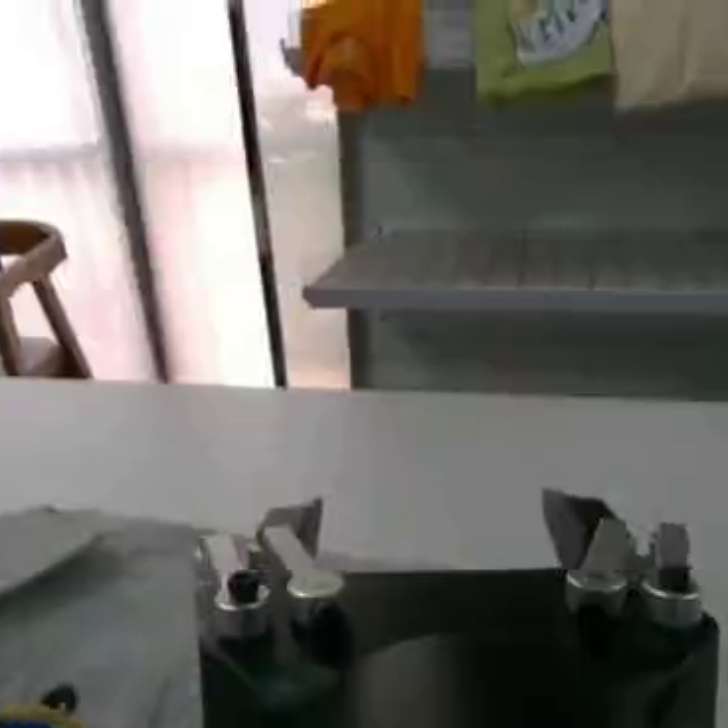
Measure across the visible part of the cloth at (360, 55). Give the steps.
Actual size ≈ 17.9 cm
Opposite edges: (303, 55), (422, 55)
Size in the image = 422 − 303 = 119 px
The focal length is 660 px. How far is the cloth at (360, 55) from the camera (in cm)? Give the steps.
Depth = focal length × actual size ÷ size in the image = 660 × 17.9 ÷ 119 = 99.3 cm
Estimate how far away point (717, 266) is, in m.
1.103
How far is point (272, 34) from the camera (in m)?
1.525
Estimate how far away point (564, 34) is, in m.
0.896
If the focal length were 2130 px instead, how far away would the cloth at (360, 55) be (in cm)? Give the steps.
Depth = focal length × actual size ÷ size in the image = 2130 × 17.9 ÷ 119 = 320.4 cm
